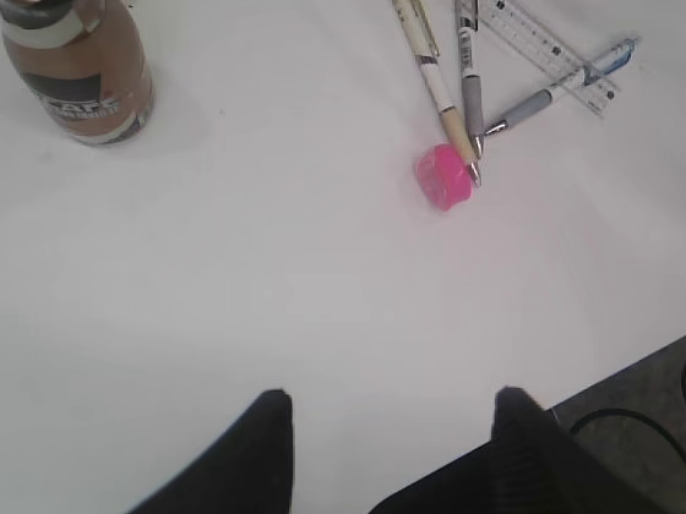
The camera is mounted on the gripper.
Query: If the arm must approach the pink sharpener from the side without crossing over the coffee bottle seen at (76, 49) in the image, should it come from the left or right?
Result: right
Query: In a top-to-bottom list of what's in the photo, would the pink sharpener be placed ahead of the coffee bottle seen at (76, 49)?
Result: no
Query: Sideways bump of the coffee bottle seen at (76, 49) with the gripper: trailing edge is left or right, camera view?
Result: right
